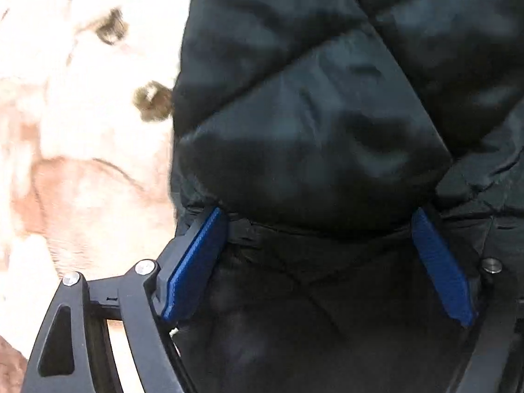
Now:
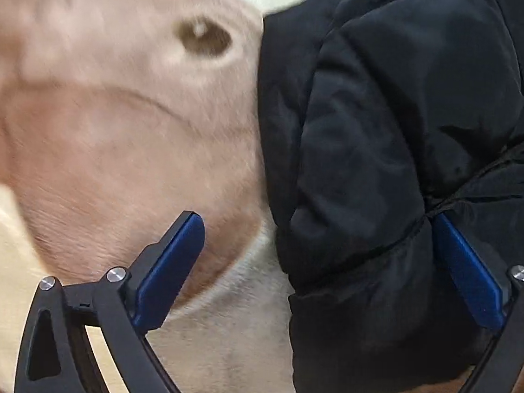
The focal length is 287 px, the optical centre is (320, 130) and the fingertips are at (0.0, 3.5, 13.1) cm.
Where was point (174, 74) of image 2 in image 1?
[133, 143]
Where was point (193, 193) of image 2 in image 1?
[149, 246]
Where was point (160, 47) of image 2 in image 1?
[124, 117]
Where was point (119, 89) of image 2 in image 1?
[100, 160]
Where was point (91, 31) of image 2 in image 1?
[80, 110]
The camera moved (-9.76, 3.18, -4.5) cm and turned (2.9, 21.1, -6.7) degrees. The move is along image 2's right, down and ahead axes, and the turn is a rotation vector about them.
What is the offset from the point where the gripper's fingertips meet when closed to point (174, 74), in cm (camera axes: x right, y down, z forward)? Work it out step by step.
Same point in image 1: (133, 143)
Lens distortion: too large to triangulate
Depth: about 15.8 cm
Right of the camera: about -9.0 cm
Down from the camera: about -3.4 cm
From the fingertips = (right, down, depth) - fingertips = (-9.0, -3.4, 15.8) - (0.0, 3.5, 13.1) = (-9.0, -6.9, 2.7) cm
Between the fingers? no
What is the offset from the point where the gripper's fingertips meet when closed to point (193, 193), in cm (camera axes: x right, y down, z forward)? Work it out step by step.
Same point in image 1: (149, 246)
Lens distortion: too large to triangulate
Depth: about 13.9 cm
Right of the camera: about -6.7 cm
Down from the camera: about 3.3 cm
From the fingertips = (right, down, depth) - fingertips = (-6.7, 3.3, 13.9) - (0.0, 3.5, 13.1) = (-6.7, -0.2, 0.8) cm
Between the fingers? no
